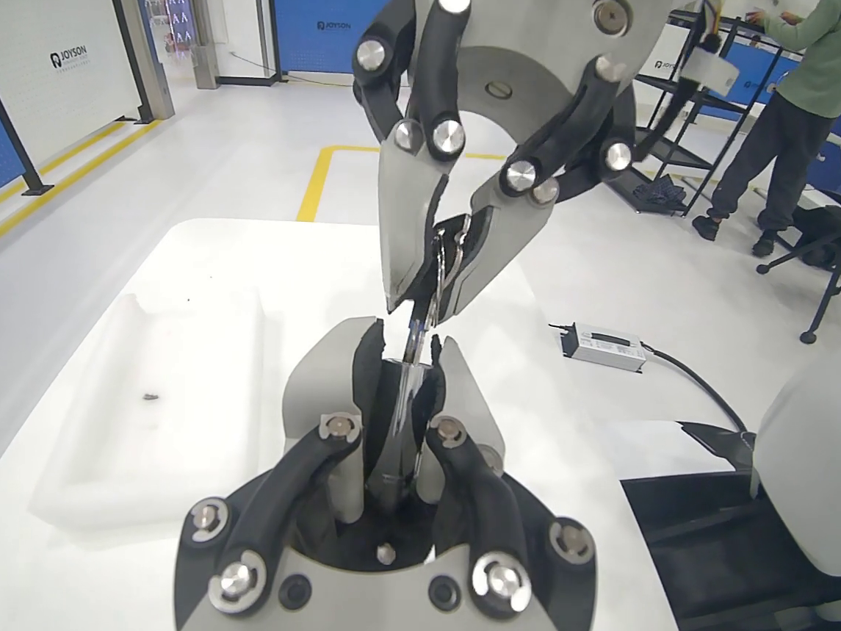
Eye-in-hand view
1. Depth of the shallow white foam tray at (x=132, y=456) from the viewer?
The shallow white foam tray at (x=132, y=456) sits about 30.9 cm away.
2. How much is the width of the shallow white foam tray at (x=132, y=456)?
Around 16.9 cm across.
